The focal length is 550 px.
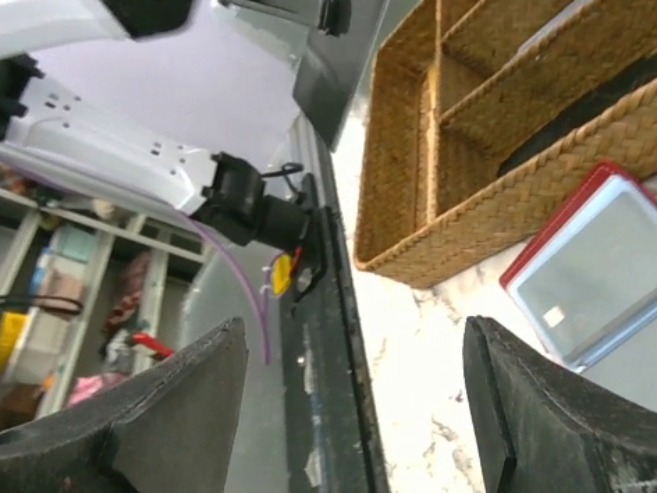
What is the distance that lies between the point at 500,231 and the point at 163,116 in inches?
27.98

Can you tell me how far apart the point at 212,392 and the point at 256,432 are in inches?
22.40

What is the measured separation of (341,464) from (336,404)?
5.9 cm

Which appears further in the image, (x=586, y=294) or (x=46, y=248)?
(x=46, y=248)

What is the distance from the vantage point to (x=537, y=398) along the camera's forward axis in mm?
86

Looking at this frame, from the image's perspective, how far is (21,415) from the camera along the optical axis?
2.232m

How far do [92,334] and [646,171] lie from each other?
2.798 m

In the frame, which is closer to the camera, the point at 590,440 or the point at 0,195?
the point at 590,440

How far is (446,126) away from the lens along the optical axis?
1.279ft

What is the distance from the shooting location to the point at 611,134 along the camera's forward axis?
262mm

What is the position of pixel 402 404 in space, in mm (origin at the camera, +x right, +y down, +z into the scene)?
(59, 125, 425)

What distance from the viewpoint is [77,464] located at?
0.230 feet

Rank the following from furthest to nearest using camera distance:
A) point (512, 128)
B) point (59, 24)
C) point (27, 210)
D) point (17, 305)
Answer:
point (27, 210) → point (17, 305) → point (59, 24) → point (512, 128)

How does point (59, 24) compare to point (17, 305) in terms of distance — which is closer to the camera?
point (59, 24)

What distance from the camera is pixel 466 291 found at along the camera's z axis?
1.309 ft

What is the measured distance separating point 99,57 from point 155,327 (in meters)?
2.108

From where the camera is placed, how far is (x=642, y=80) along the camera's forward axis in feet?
1.008

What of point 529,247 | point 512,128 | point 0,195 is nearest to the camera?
point 529,247

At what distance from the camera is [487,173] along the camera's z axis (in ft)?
1.319

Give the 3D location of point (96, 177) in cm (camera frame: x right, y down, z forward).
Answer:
(-38.3, -11.4, 94.2)

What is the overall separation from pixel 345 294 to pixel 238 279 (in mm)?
376

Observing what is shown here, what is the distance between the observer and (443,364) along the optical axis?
15.64 inches

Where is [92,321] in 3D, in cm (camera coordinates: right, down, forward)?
(-114.2, 36.4, 274.8)
